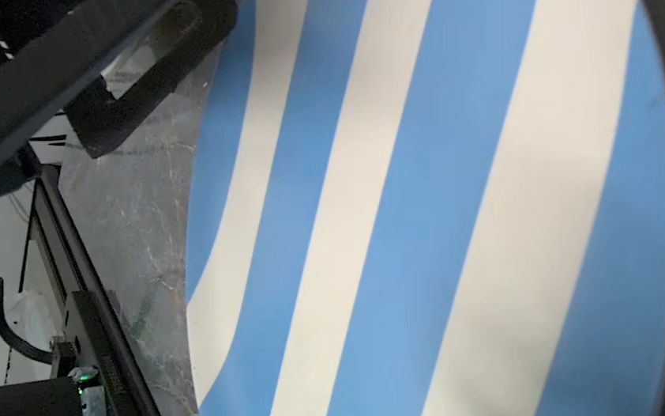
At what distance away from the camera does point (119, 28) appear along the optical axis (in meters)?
0.128

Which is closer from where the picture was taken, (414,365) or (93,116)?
(414,365)

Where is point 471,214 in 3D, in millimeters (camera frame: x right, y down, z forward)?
(32, 1, 116)

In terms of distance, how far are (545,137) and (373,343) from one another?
0.227 feet

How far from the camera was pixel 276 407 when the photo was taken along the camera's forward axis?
0.577 ft

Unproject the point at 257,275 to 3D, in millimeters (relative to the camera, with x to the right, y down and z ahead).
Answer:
(-22, 21, 193)

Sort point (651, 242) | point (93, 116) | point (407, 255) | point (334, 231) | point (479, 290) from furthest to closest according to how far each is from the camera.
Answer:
point (93, 116)
point (334, 231)
point (407, 255)
point (479, 290)
point (651, 242)

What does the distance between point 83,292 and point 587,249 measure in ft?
1.248

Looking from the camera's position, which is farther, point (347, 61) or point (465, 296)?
point (347, 61)

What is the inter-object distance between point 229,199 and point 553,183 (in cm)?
14.1

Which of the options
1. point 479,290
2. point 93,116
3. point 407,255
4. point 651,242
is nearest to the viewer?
point 651,242

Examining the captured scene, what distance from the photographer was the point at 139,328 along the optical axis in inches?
12.82

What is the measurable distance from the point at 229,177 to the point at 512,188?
0.133 metres

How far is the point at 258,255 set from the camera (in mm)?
194

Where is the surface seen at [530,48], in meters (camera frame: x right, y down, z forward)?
(0.042, -0.031, 0.104)

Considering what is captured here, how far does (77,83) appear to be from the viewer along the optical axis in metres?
0.129

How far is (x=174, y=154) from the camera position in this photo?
0.298 meters

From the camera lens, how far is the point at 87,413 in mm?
313

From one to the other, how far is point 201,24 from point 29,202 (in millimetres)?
445

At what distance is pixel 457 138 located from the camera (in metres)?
0.121

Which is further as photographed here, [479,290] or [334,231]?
[334,231]

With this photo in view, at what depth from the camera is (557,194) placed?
97mm

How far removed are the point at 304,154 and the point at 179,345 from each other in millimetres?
139
